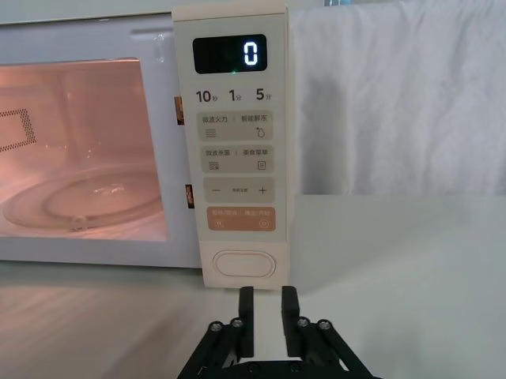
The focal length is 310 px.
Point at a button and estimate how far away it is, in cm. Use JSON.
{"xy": [243, 264], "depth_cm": 28.5}
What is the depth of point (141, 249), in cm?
32.7
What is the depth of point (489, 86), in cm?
52.3
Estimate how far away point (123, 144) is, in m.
0.580
